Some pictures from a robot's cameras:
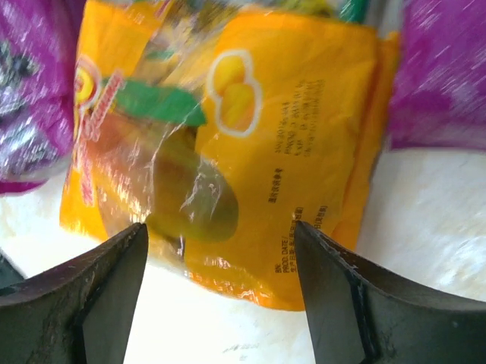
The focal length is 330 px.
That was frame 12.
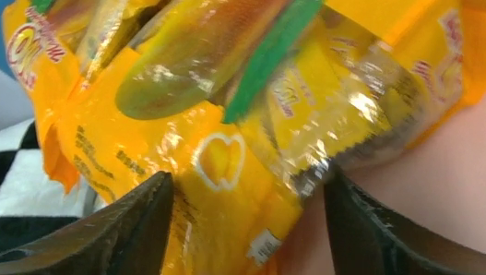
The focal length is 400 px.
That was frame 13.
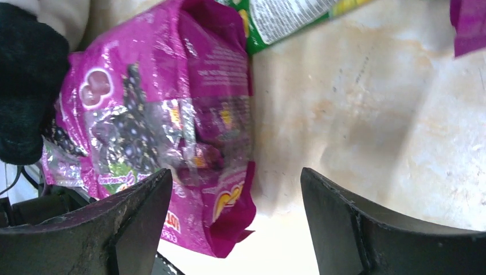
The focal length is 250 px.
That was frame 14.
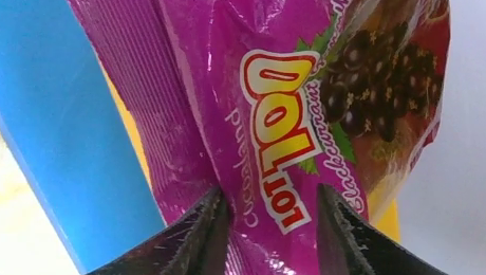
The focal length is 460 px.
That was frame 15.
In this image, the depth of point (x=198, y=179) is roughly 5.2 inches.
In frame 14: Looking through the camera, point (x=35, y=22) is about 7.6 inches away.
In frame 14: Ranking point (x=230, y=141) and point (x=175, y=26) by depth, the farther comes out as point (x=230, y=141).
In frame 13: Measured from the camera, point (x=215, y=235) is 5.2 inches away.
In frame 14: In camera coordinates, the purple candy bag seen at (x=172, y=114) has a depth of 5.5 inches.
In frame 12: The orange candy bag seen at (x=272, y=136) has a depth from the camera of 5.4 inches.
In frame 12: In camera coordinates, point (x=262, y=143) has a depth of 5.4 inches.
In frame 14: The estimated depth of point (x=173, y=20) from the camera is 5.0 inches.
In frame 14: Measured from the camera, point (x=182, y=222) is 6.1 inches away.
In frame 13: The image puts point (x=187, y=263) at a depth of 5.5 inches.
